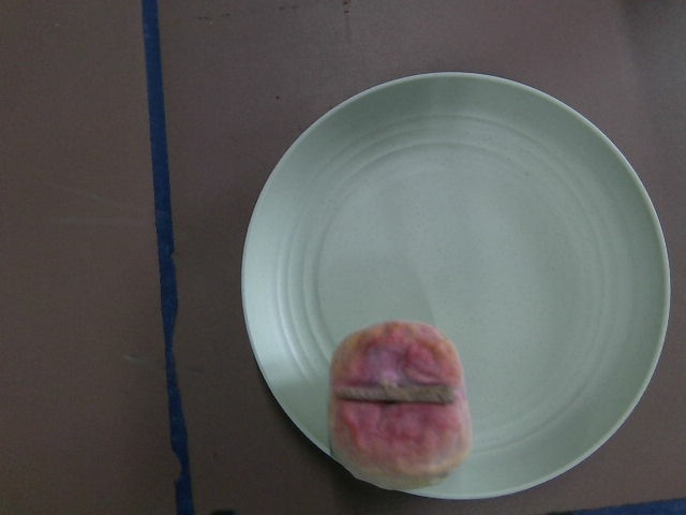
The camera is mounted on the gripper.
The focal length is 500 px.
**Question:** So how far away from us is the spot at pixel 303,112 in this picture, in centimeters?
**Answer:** about 30.8 centimeters

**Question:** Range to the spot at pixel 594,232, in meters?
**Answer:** about 0.283 meters

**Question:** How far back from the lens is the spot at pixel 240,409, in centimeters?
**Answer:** about 29.4 centimeters

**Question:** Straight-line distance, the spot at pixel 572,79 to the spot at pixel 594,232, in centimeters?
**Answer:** about 9.7 centimeters

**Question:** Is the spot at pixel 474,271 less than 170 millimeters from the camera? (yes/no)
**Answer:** no

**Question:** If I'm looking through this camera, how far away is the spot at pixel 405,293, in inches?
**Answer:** about 11.4 inches

